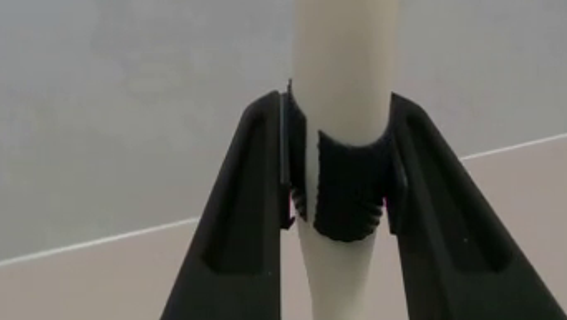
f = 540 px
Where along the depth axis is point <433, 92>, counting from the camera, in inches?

Roughly 25.8in.

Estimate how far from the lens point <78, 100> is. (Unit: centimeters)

Depth: 54.2cm.

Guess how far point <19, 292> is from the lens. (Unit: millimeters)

About 587mm from the camera.

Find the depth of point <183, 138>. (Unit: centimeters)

Depth: 59.7cm.

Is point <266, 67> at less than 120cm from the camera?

Yes.

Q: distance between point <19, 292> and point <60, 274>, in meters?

Straight line: 0.044m.

